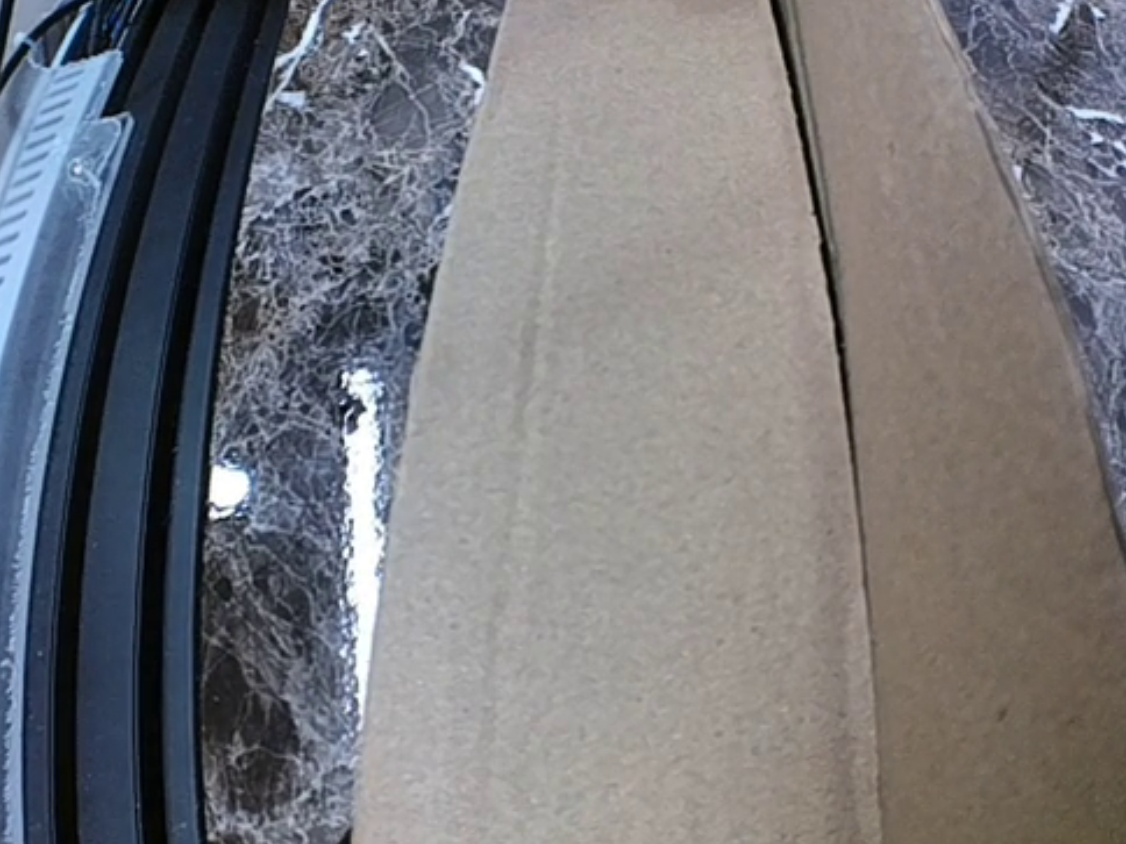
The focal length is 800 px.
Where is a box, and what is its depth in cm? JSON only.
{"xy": [764, 682], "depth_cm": 6.9}
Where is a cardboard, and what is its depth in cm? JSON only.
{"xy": [619, 740], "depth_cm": 6.7}
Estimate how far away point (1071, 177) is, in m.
0.237
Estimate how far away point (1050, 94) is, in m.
0.256
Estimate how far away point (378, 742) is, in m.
0.067
